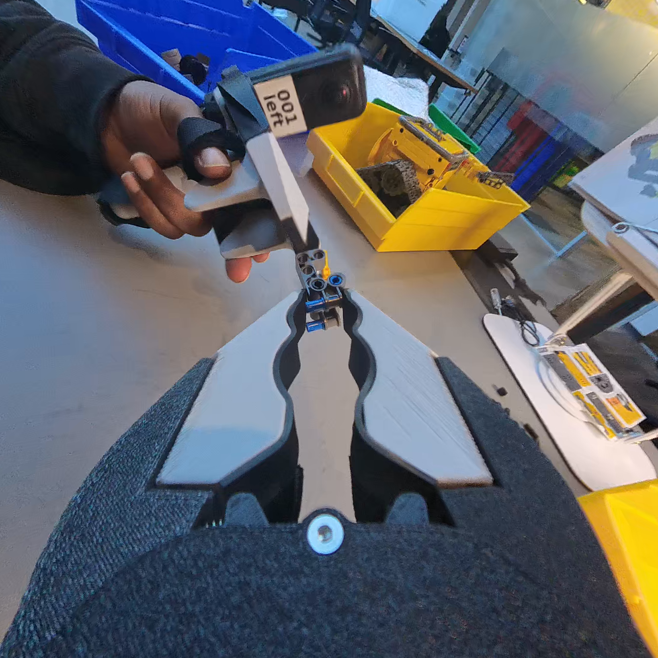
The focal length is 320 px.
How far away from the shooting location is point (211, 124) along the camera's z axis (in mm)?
183

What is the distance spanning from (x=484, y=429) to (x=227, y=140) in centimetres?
19.1

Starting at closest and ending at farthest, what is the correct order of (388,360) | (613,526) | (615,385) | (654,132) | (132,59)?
1. (388,360)
2. (613,526)
3. (654,132)
4. (132,59)
5. (615,385)

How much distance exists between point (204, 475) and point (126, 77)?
0.916 feet

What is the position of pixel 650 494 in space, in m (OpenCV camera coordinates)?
(0.224, 0.115, 0.228)

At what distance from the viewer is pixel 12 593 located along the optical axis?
0.127m

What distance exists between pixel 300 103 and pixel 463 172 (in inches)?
13.31

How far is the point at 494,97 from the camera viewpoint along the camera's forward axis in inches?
183.72

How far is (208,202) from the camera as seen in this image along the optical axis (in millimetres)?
167

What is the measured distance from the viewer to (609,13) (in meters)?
3.396

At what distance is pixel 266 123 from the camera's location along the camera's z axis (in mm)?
163

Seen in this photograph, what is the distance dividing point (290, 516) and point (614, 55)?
5283mm

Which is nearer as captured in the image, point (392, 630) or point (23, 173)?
point (392, 630)

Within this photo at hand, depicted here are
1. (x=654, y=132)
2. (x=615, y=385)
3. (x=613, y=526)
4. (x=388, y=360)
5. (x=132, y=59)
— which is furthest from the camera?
(x=615, y=385)

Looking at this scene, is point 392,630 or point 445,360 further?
point 445,360

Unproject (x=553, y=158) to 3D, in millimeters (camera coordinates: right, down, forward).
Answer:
(2814, -2152, 4027)

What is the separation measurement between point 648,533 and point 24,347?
452 mm

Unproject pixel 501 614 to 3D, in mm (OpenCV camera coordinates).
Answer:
(23, 38, 44)

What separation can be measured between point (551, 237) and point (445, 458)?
4.813 meters

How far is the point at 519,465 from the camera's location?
0.218 ft

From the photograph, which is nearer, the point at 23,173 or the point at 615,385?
the point at 23,173

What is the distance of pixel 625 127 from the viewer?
10.688ft

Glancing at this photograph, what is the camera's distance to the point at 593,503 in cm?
24.2
